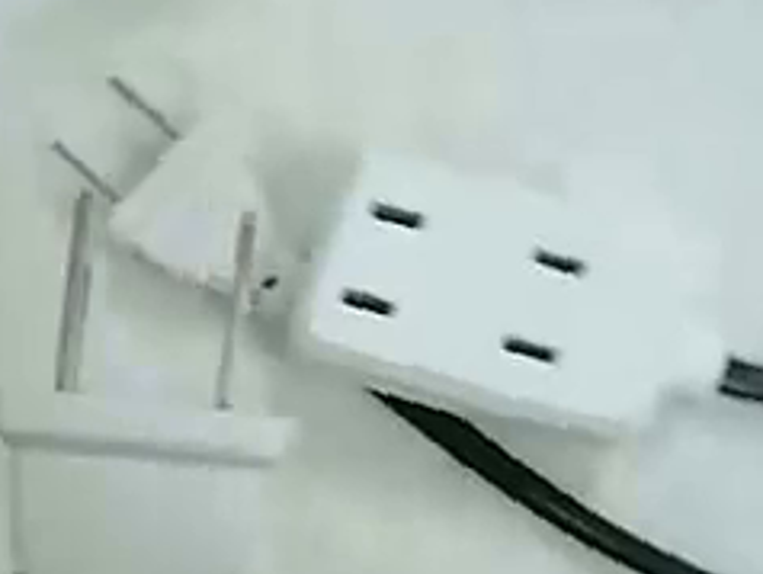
**Question:** Please work out how wide the white two-slot socket near x=466, y=293 is.
**Answer:** About 3.0 cm.

**Question:** Tell me the actual length of the white two-slot socket near x=466, y=293.
**Answer:** About 5.4 cm.

**Question:** the depth at the white two-slot socket near x=466, y=293?
**Answer:** About 18.8 cm.

